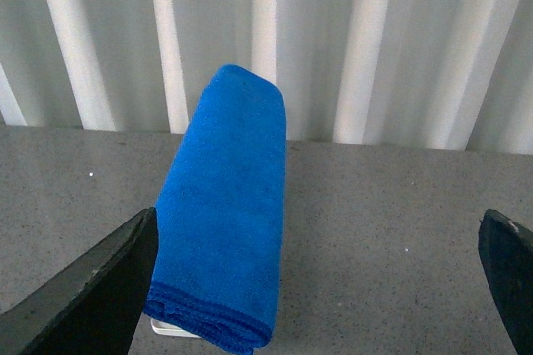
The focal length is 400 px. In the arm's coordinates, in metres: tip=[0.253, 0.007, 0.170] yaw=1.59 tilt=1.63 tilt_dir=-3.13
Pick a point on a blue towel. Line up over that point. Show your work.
Blue towel: pixel (220, 203)
Going straight down, the gripper lands: below the picture
Gap right in the picture ≈ -0.052 m
Gap up in the picture ≈ 0.191 m
Picture right, in the arm's axes = (cos(yaw), sin(yaw)) = (cos(1.59), sin(1.59)) = (-0.019, 1.000)
Picture up, in the arm's axes = (-sin(yaw), cos(yaw)) = (-1.000, -0.019)
Move = gap right * picture right + gap up * picture up = -0.052 * (-0.019, 1.000) + 0.191 * (-1.000, -0.019) = (-0.190, -0.056) m
Goal = tip + move = (0.253, 0.007) + (-0.190, -0.056) = (0.063, -0.049) m
Distance to move = sqrt((-0.190)^2 + (-0.056)^2) = 0.198 m
Lined up before the move (within 0.02 m)? 0.198 >= 0.02, so no
